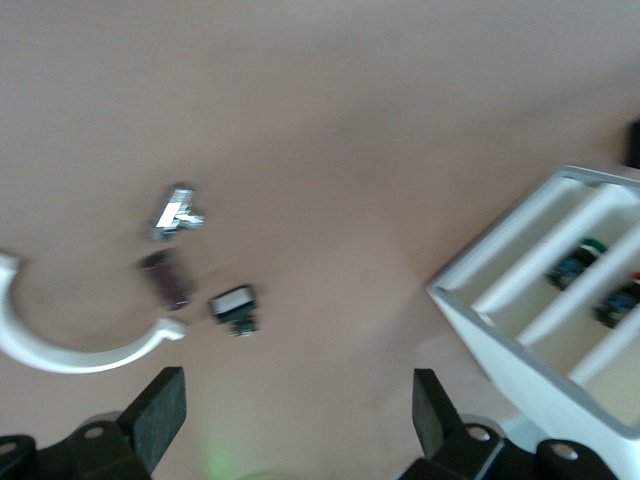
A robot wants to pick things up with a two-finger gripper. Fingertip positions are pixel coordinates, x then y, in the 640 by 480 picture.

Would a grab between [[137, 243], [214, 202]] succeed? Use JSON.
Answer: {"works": true}

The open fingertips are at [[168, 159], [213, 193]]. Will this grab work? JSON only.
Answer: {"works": false, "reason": "slips"}

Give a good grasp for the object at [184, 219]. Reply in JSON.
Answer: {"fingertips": [[152, 201], [207, 226]]}

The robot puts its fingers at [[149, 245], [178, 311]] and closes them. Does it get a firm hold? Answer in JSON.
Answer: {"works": true}

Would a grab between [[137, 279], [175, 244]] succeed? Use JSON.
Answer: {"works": true}

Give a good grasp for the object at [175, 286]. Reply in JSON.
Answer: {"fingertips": [[148, 288], [189, 269]]}

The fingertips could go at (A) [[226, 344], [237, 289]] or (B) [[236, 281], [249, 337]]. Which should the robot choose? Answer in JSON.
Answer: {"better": "B", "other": "finger_hits_object"}

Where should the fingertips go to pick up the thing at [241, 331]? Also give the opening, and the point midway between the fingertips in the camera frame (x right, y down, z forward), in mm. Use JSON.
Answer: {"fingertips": [[201, 311], [262, 312]], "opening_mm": 75, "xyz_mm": [-109, 82, 470]}

